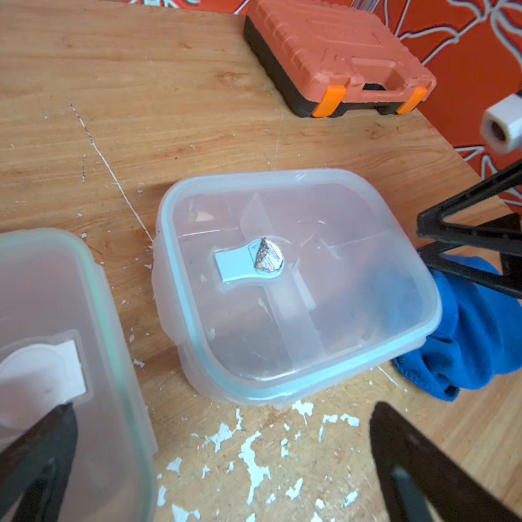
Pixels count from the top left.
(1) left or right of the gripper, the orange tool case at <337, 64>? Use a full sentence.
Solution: Relative to my fingers, the orange tool case at <337, 64> is on my right.
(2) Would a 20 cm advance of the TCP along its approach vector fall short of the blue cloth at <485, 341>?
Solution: no
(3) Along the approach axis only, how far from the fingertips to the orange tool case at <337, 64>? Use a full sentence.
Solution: Ignoring sideways offset, the orange tool case at <337, 64> is ahead of the fingertips along the gripper's pointing direction by 38.0 cm.
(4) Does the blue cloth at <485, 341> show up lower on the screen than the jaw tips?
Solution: No.
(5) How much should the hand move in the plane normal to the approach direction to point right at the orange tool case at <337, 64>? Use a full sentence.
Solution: In the gripper's own frame, pointing the fingers straight at the orange tool case at <337, 64> calls for a shift of 15.4 cm to the right and 12.1 cm up.
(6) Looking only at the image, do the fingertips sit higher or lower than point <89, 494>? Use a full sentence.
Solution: In the image, the fingertips appear higher than point <89, 494>.
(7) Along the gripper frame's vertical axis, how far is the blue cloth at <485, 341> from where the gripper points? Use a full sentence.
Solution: For the arm to point straight at the blue cloth at <485, 341>, its up/down shift in the gripper frame is 8.9 cm down.
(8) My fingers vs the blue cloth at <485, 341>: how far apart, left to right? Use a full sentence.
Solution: The lateral offset of the blue cloth at <485, 341> from the gripper fingertips is 22.9 cm to the right.
